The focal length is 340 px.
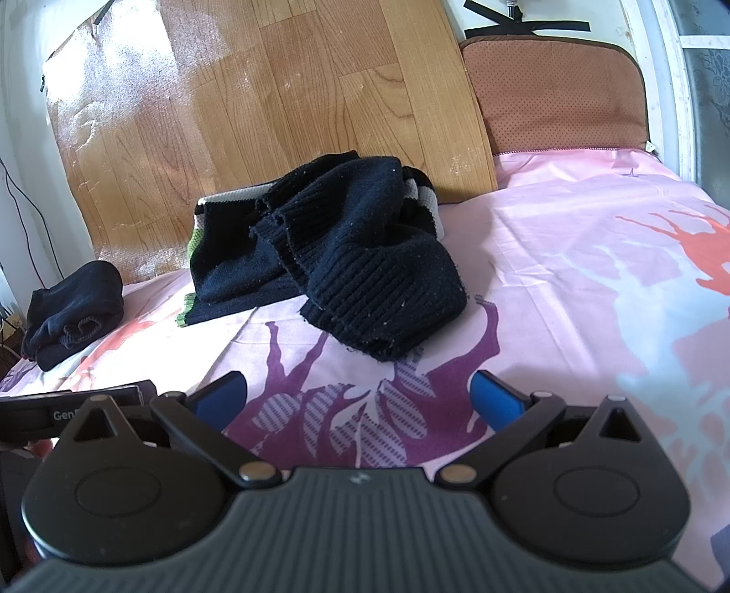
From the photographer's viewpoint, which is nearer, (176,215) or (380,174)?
(380,174)

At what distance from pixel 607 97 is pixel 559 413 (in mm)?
597

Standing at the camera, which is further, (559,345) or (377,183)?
(377,183)

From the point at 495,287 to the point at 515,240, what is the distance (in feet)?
0.294

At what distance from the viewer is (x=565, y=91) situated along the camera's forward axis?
0.400m

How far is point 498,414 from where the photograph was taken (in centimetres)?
11.3

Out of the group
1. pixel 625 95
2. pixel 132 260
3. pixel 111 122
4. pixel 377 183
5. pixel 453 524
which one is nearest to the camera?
pixel 453 524

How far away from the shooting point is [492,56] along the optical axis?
39.6cm

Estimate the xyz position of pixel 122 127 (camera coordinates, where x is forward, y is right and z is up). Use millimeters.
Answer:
(482, -449, 315)

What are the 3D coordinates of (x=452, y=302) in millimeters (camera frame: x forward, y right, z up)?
(221, 61, -6)

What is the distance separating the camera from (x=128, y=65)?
420 mm

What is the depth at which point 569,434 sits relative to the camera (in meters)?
0.077

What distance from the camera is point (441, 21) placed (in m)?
0.382

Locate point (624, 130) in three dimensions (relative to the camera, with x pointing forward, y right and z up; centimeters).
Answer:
(41.1, 45.6, 28.2)

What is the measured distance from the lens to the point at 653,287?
0.185 m

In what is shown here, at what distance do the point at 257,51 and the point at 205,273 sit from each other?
36.0cm

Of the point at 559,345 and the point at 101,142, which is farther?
the point at 101,142

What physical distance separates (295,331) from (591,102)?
0.560 m

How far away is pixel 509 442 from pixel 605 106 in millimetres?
606

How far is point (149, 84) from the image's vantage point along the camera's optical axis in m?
0.443

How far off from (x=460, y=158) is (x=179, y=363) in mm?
450

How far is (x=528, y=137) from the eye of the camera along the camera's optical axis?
44.6cm

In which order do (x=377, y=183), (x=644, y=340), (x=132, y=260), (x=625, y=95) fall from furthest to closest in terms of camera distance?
(x=132, y=260) → (x=625, y=95) → (x=377, y=183) → (x=644, y=340)
